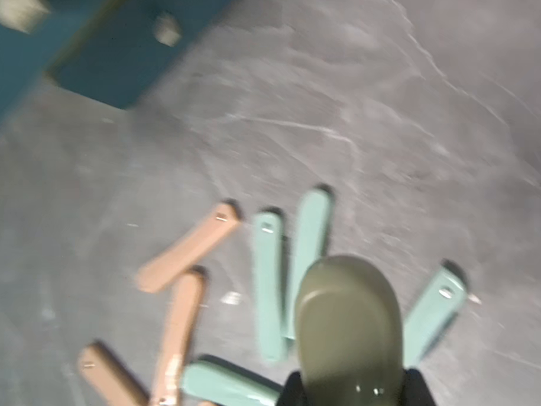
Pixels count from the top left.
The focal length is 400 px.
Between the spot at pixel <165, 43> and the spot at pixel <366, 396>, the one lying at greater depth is the spot at pixel <165, 43>.
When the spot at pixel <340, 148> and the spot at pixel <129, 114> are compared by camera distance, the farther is the spot at pixel <129, 114>.
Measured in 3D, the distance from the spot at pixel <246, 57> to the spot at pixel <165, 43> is 70 millimetres.
